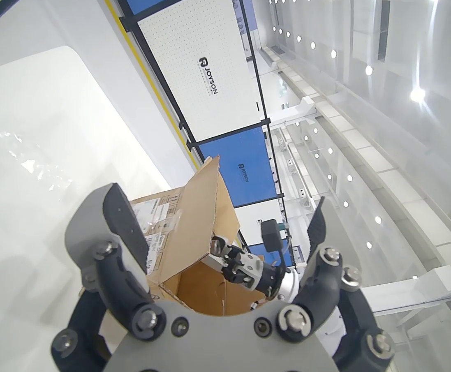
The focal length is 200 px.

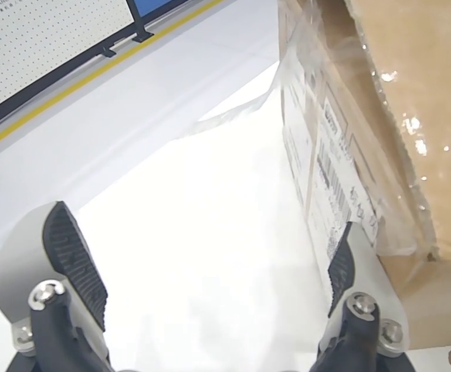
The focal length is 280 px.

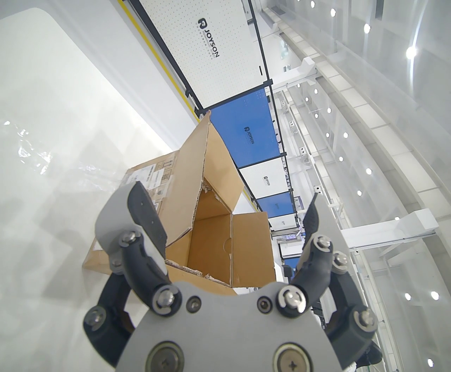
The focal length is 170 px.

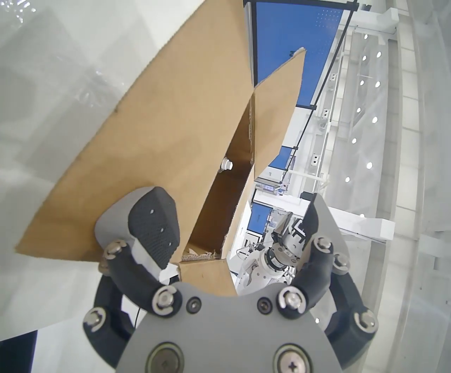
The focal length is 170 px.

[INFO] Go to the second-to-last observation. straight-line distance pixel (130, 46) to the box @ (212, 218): 1.87 m.
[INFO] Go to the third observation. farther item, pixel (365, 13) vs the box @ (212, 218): Pixel (365, 13).
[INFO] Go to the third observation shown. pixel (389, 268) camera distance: 5.15 m.
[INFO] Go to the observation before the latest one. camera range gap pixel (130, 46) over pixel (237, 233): 0.93 m.
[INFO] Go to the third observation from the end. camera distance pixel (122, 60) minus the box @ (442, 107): 1.93 m.
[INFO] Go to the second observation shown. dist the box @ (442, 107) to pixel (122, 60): 2.27 m.
